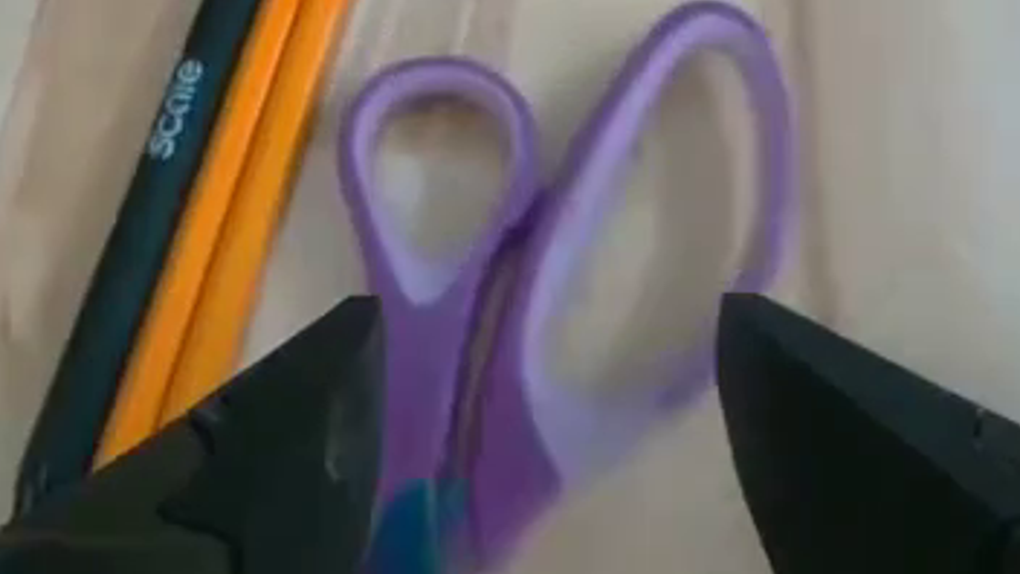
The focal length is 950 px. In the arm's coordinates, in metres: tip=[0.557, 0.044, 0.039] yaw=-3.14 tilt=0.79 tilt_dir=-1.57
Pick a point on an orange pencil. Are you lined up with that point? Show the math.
Orange pencil: pixel (212, 343)
Going straight down, the gripper lands at: (557, 404)
Error right in the picture ≈ -0.052 m
Error up in the picture ≈ 0.009 m
Picture right, in the arm's axes = (cos(yaw), sin(yaw)) = (cos(-3.14), sin(-3.14)) = (-1.000, -0.002)
Picture up, in the arm's axes = (-sin(yaw), cos(yaw)) = (0.002, -1.000)
Move = error right × picture right + error up × picture up = -0.052 × (-1.000, -0.002) + 0.009 × (0.002, -1.000) = (0.052, -0.009) m
New position = tip + move = (0.557, 0.044) + (0.052, -0.009) = (0.609, 0.035) m
Length of the move = √(0.052² + (-0.009)²) = 0.053 m
Lined up (within 0.02 m)? 0.053 ≥ 0.02, so no
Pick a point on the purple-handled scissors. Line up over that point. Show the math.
Purple-handled scissors: pixel (465, 494)
Going straight down, the gripper lands at: (557, 404)
Error right in the picture ≈ -0.013 m
Error up in the picture ≈ -0.012 m
Picture right, in the arm's axes = (cos(yaw), sin(yaw)) = (cos(-3.14), sin(-3.14)) = (-1.000, -0.002)
Picture up, in the arm's axes = (-sin(yaw), cos(yaw)) = (0.002, -1.000)
Move = error right × picture right + error up × picture up = -0.013 × (-1.000, -0.002) + (-0.012) × (0.002, -1.000) = (0.013, 0.012) m
New position = tip + move = (0.557, 0.044) + (0.013, 0.012) = (0.570, 0.056) m
Length of the move = √(0.013² + 0.012²) = 0.018 m
Lined up before the move (within 0.02 m)? 0.018 < 0.02, so yes
